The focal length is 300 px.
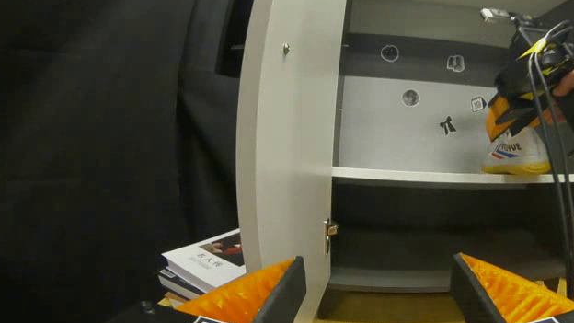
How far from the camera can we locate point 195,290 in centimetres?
50.8

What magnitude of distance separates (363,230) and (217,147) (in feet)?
1.885

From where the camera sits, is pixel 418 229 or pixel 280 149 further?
pixel 418 229

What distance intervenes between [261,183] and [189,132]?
826 millimetres

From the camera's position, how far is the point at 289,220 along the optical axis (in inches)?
10.10

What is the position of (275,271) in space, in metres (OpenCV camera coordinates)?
(-0.010, 0.065, 0.147)

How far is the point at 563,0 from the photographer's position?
316 millimetres

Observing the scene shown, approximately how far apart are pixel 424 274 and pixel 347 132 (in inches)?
15.74

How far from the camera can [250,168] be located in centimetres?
19.1

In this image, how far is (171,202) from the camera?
3.076 ft

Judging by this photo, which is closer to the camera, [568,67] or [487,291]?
[487,291]

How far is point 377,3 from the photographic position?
60.1 centimetres

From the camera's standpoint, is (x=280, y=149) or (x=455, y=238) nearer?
(x=280, y=149)

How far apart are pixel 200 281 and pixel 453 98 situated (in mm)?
706

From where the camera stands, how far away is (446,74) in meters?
0.579

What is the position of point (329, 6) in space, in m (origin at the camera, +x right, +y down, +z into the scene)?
(0.038, -0.208, 0.306)

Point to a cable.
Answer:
(568, 206)

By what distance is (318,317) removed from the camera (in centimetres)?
46.9
